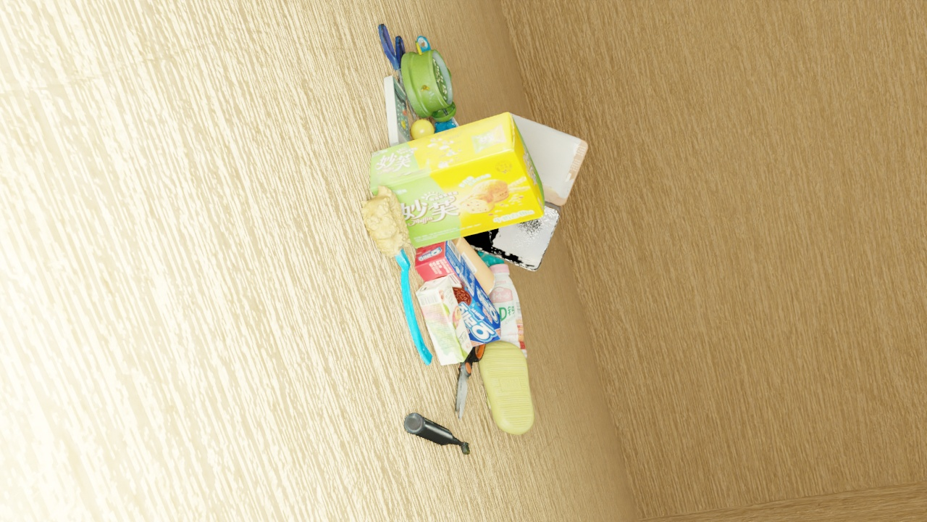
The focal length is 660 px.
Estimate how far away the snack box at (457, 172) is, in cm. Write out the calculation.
Edge pixels: (372, 192), (525, 145)
Real span parallel to the image plane ≈ 22.6 cm
Span in the image = sqrt((525 - 372)^2 + (192 - 145)^2) = 160 px
Depth = focal length * real span / span in the image = 660 * 22.6 / 160 = 93.2 cm
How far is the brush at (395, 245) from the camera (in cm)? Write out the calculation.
Edge pixels: (375, 195), (431, 363)
Real span parallel to the image plane ≈ 23.6 cm
Span in the image = sqrt((431 - 375)^2 + (363 - 195)^2) = 177 px
Depth = focal length * real span / span in the image = 660 * 23.6 / 177 = 88.0 cm
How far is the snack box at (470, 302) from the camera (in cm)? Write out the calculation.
Edge pixels: (426, 246), (498, 340)
Real span parallel to the image plane ≈ 18.9 cm
Span in the image = sqrt((498 - 426)^2 + (340 - 246)^2) = 118 px
Depth = focal length * real span / span in the image = 660 * 18.9 / 118 = 105.7 cm
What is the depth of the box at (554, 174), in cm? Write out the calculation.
Edge pixels: (554, 128), (504, 259)
Real span parallel to the image plane ≈ 26.4 cm
Span in the image = sqrt((554 - 504)^2 + (259 - 128)^2) = 140 px
Depth = focal length * real span / span in the image = 660 * 26.4 / 140 = 124.5 cm
